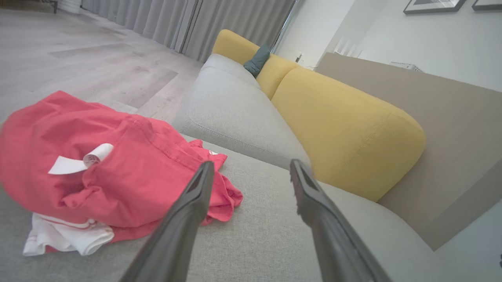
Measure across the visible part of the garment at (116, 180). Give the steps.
Real span ≈ 12.3 cm
Endpoints: (104, 224), (136, 115)
Apparent span = √((136 − 104)² + (224 − 115)²) = 114 px
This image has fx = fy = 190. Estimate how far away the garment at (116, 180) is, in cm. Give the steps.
Distance from the camera = focal length × real span / apparent span = 190 × 12.3 / 114 = 20.5 cm
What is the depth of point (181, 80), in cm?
205.7
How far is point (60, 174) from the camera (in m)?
0.169
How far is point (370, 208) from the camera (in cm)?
58.3
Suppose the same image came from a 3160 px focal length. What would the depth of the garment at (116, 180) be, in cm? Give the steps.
Distance from the camera = focal length × real span / apparent span = 3160 × 12.3 / 114 = 340.9 cm
